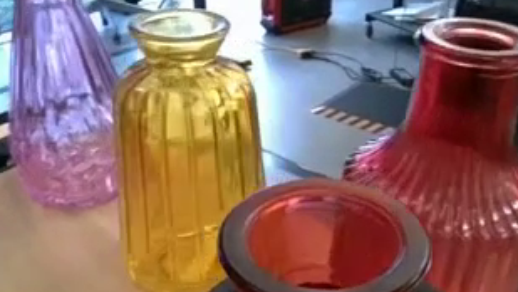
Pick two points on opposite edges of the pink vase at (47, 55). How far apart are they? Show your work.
True span ≈ 4.6 cm
Edges: (11, 58), (108, 52)
Span in pixels = √((108 - 11)² + (58 - 52)²) = 97 px
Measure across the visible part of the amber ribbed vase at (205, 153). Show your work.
True span ≈ 5.6 cm
Edges: (116, 159), (260, 150)
Span in pixels = √((260 - 116)² + (159 - 150)²) = 144 px
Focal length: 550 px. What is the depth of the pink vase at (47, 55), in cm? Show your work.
Depth = focal length × true span / span in pixels = 550 × 4.6 / 97 = 26.1 cm
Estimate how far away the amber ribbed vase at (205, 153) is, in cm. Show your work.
Depth = focal length × true span / span in pixels = 550 × 5.6 / 144 = 21.4 cm
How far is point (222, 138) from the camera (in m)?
0.201
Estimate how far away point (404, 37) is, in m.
3.605
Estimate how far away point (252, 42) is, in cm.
349.5
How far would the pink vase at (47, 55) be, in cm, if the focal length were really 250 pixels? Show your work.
Depth = focal length × true span / span in pixels = 250 × 4.6 / 97 = 11.9 cm
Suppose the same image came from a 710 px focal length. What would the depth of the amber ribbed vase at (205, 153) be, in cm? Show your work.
Depth = focal length × true span / span in pixels = 710 × 5.6 / 144 = 27.6 cm
